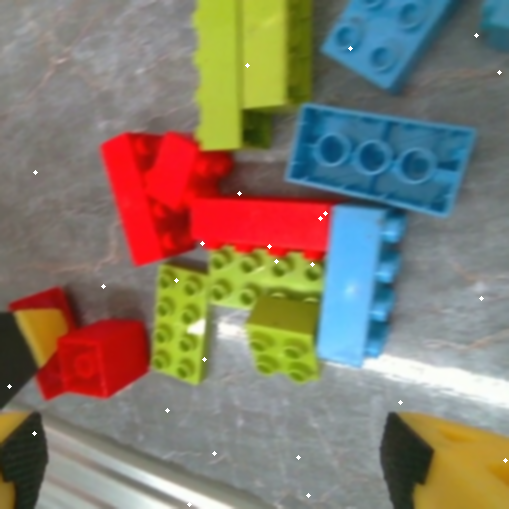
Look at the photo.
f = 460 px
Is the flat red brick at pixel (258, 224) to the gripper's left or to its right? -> Right
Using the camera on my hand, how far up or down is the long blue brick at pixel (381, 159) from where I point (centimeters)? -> Up by 3.0 centimetres
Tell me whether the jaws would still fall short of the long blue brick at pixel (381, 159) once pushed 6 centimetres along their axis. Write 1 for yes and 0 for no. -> 1
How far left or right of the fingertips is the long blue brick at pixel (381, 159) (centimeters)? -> Right by 6.6 centimetres
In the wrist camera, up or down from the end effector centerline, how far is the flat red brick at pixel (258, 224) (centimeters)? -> Up by 0.2 centimetres
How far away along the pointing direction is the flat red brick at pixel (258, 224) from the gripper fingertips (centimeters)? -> Roughly 11.2 centimetres
